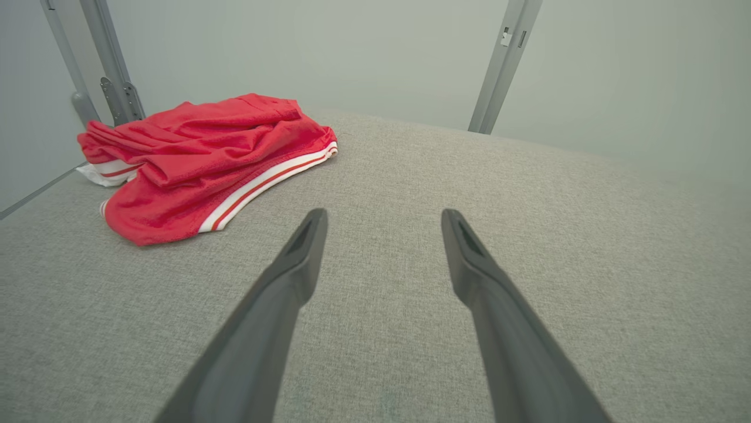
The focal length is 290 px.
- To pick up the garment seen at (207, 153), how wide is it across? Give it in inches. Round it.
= 7
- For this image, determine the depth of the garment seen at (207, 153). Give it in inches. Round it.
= 9
